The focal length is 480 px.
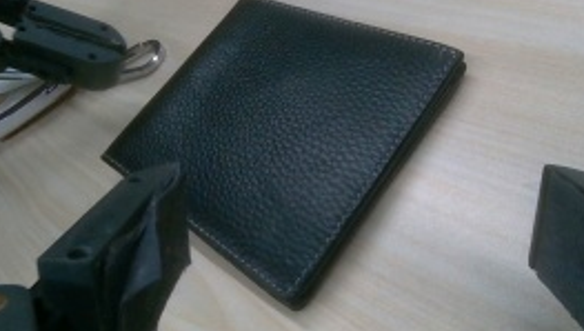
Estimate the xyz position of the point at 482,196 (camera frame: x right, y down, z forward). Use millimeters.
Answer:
(56, 9, 139)

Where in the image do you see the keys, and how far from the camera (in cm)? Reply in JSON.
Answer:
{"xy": [21, 101], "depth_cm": 26.8}

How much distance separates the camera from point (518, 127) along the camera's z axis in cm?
14.5

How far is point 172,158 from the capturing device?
192mm

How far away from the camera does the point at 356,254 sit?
0.15 meters

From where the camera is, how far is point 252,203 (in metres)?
0.16

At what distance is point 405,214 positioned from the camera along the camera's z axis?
148mm

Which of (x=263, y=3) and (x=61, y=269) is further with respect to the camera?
(x=263, y=3)

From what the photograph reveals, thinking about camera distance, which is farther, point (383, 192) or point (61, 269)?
point (383, 192)

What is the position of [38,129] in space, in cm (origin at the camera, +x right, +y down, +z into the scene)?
(-14.0, -2.0, 27.3)

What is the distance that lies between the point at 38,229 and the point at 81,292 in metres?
0.18

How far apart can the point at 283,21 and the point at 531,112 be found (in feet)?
0.35

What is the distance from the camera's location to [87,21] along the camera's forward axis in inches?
8.04

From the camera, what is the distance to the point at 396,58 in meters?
0.17

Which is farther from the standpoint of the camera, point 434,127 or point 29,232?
point 29,232

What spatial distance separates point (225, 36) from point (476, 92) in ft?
0.37

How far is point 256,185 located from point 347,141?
35mm

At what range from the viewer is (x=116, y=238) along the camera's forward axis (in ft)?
0.24
